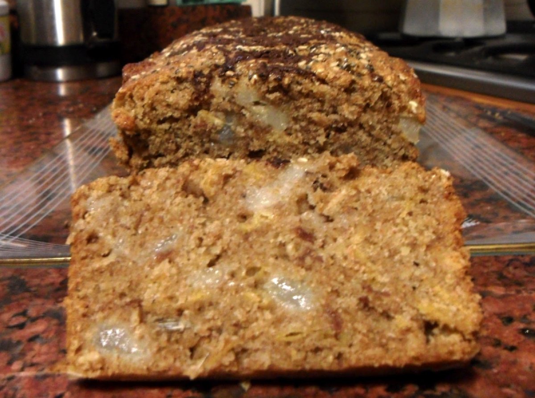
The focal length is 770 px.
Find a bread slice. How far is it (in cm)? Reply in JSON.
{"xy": [267, 270], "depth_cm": 19.7}
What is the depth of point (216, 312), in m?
0.189
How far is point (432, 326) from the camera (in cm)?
18.5
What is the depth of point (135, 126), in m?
0.240
